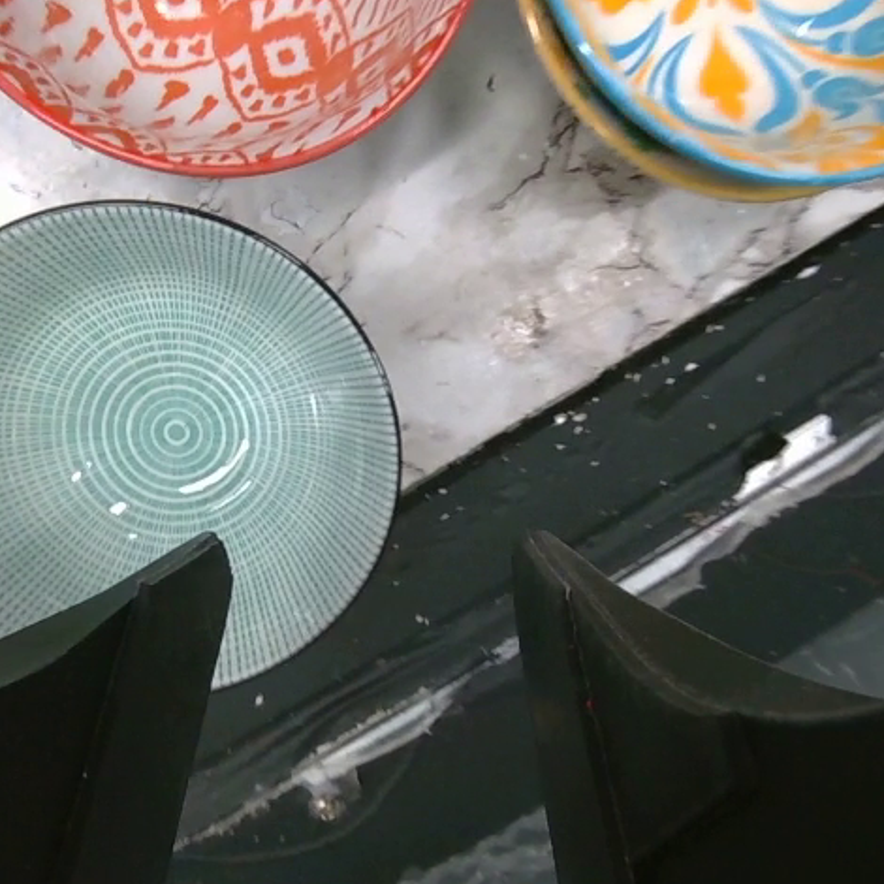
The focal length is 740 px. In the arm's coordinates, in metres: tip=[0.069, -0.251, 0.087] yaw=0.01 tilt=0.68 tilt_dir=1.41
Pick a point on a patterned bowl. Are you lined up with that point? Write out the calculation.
Patterned bowl: pixel (121, 378)
Where the gripper would land, going straight down: (360, 512)
Gap right in the image ~ -0.061 m
Gap up in the image ~ 0.030 m
Image right, in the arm's axes = (cos(yaw), sin(yaw)) = (cos(0.01), sin(0.01)) = (1.000, 0.010)
Image up, in the arm's axes = (-sin(yaw), cos(yaw)) = (-0.010, 1.000)
Move = gap right * image right + gap up * image up = -0.061 * (1.000, 0.010) + 0.030 * (-0.010, 1.000) = (-0.061, 0.029) m
Target = tip + move = (0.069, -0.251) + (-0.061, 0.029) = (0.008, -0.222) m
Length of the move = sqrt((-0.061)**2 + 0.029**2) = 0.068 m
Lined up (within 0.02 m)? 0.068 >= 0.02, so no
